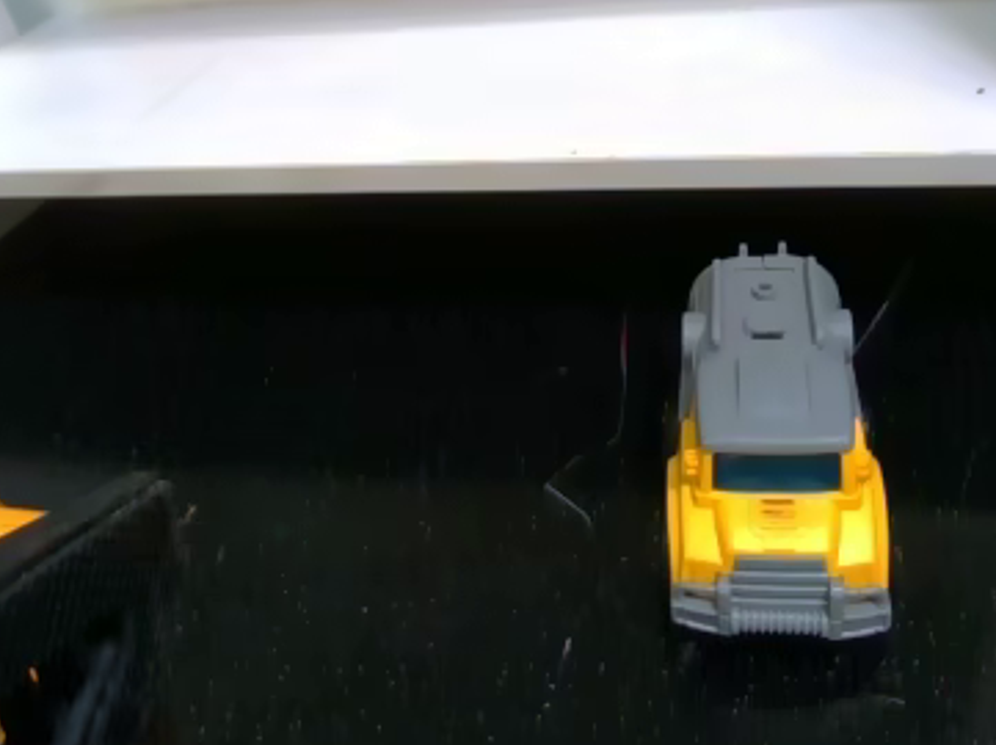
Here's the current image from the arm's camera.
> What's the span of the truck along its longest direction?
approximately 11.2 centimeters
> Determine whether the truck is narrower than 10 centimeters.
yes
> Can you tell how far the truck is from the camera?
approximately 22.5 centimeters
